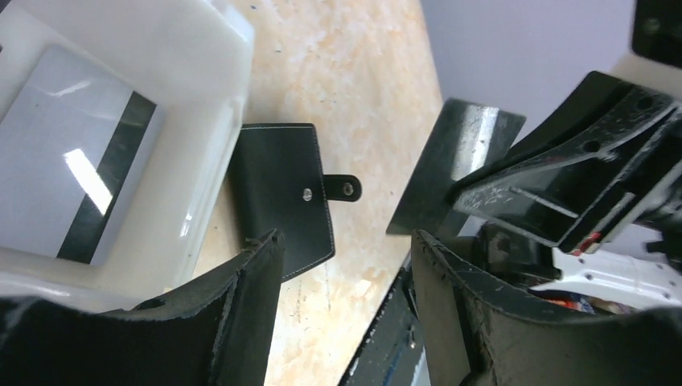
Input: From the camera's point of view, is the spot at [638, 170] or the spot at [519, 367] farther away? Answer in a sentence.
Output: Comparing the spot at [638, 170] and the spot at [519, 367], the more distant object is the spot at [638, 170].
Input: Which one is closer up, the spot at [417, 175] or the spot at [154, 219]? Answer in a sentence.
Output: Comparing how far the spot at [417, 175] and the spot at [154, 219] are from the camera, the nearer is the spot at [154, 219].
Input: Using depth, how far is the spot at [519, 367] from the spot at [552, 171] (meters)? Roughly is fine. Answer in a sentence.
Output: The spot at [552, 171] lies at a distance from the spot at [519, 367] of about 0.17 m.
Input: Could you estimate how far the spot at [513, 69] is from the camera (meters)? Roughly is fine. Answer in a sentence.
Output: The spot at [513, 69] appears at a camera distance of 0.60 m.
